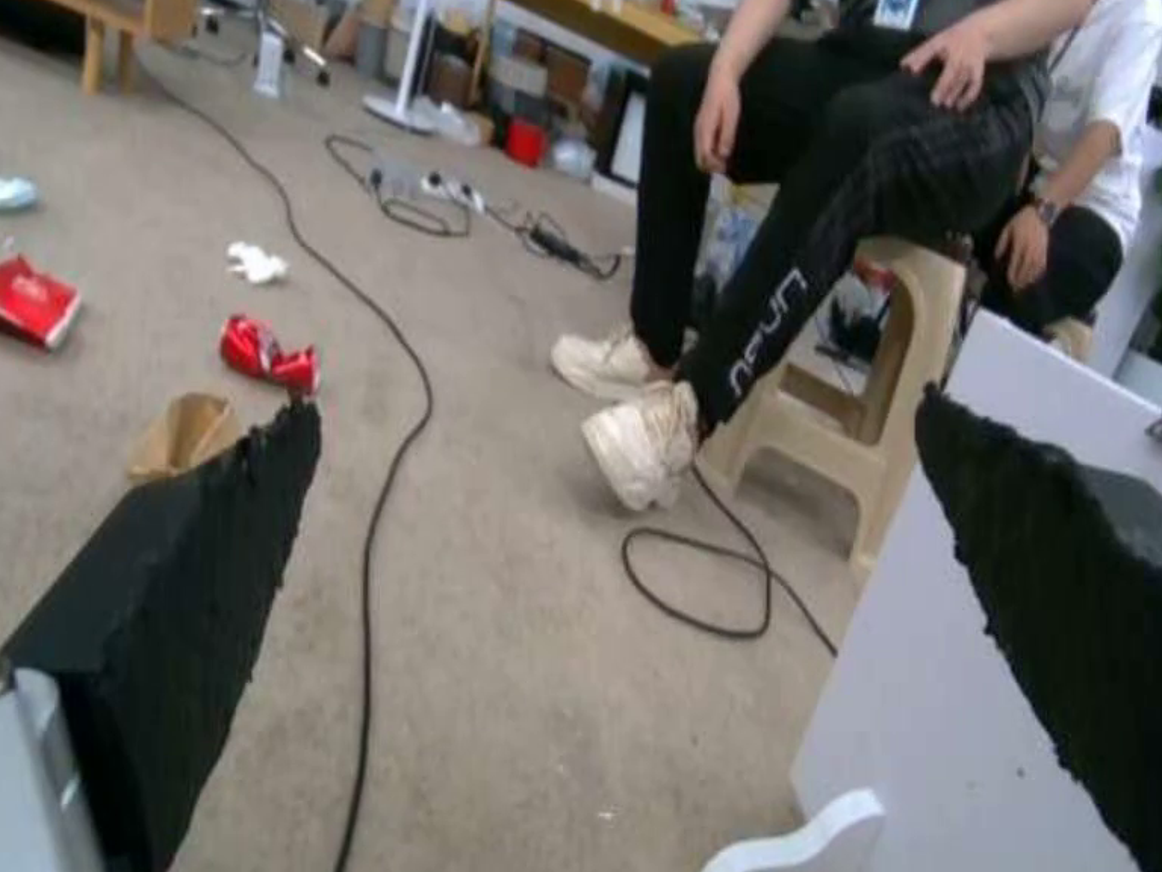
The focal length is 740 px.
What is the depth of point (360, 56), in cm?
415.7
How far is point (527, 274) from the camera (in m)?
2.047
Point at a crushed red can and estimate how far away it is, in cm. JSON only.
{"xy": [268, 351], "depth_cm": 102.2}
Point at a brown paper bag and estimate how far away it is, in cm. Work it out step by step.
Pixel: (182, 432)
Edges: (128, 460), (234, 407)
Apparent size = √((234 - 128)² + (460 - 407)²) = 119 px
Actual size ≈ 11.6 cm
Distance from the camera = focal length · actual size / apparent size = 740 · 11.6 / 119 = 72.1 cm
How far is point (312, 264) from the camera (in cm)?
148.2
